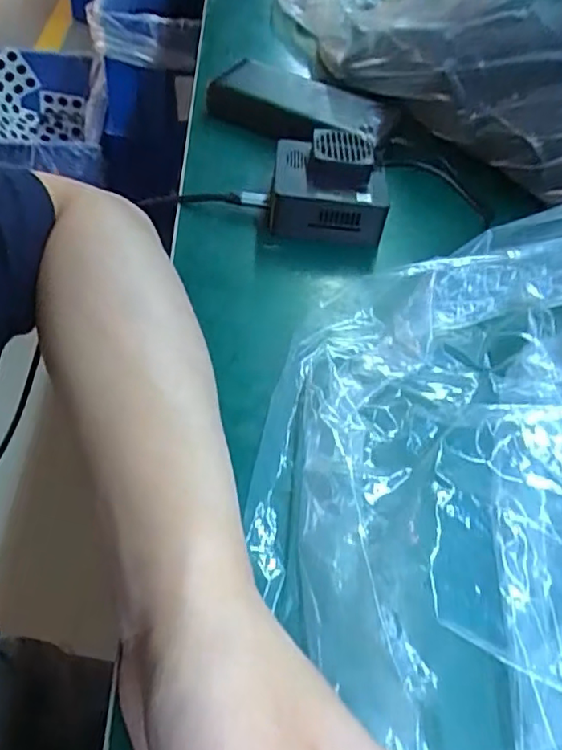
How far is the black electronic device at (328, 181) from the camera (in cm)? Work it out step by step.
Edge pixels: (269, 191), (387, 191)
True size ≈ 8.2 cm
Apparent size = 387 - 269 = 118 px
Focal length ≈ 590 px
Depth = focal length · true size / apparent size = 590 · 8.2 / 118 = 41.0 cm
